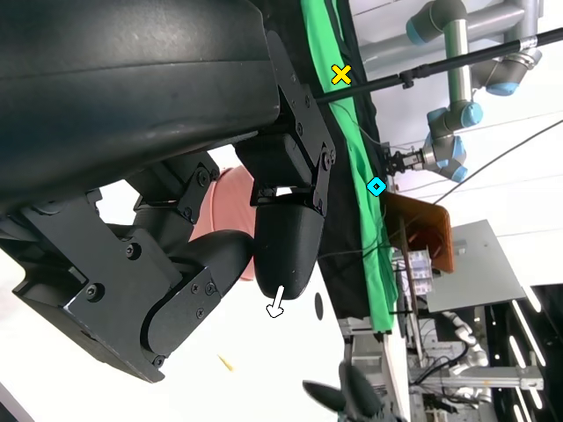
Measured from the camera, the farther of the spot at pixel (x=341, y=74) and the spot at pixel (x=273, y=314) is the spot at pixel (x=341, y=74).
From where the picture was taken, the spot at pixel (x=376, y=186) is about 45.8 inches away.
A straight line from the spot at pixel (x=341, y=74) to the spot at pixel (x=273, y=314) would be 27.4 inches long.
